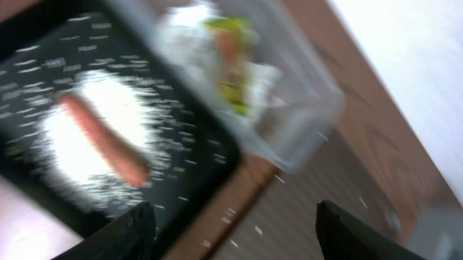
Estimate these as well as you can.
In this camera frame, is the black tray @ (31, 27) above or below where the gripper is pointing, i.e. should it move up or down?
The answer is up.
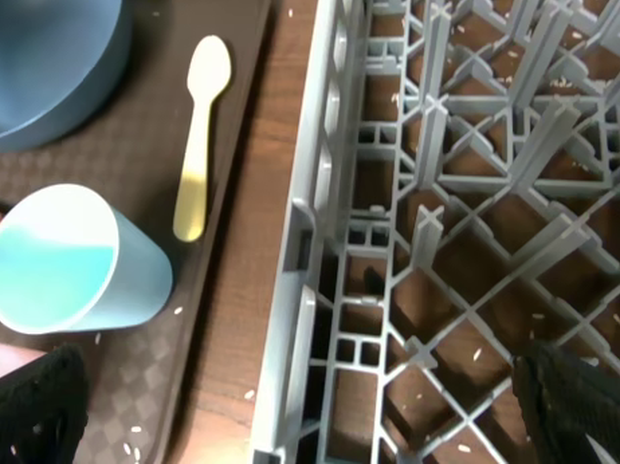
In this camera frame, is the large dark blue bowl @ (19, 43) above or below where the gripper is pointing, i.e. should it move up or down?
The answer is up.
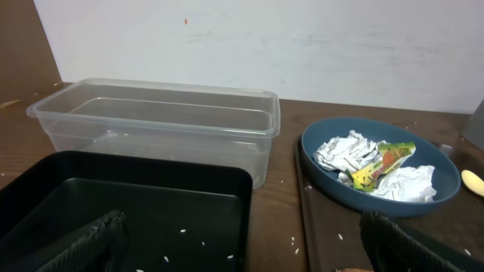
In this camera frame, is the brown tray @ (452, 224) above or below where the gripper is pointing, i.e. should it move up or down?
The answer is down.
